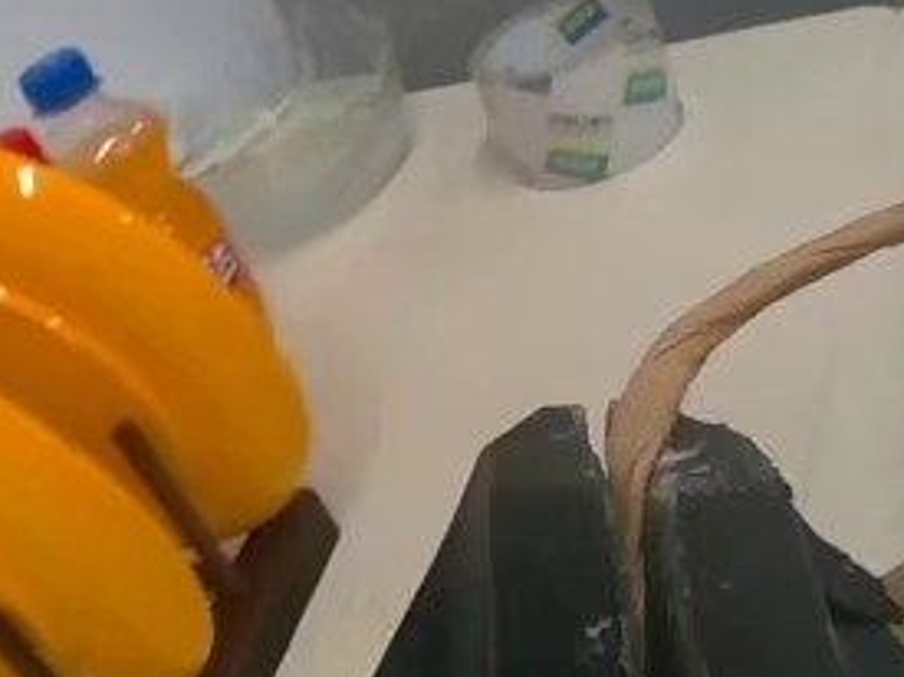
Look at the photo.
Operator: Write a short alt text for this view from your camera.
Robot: Robot gripper holding a curved brown handle near orange plates
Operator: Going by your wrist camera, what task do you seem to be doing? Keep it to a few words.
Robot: Moving a basket by its handle
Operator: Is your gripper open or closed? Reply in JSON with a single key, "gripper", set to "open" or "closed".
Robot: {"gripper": "closed"}
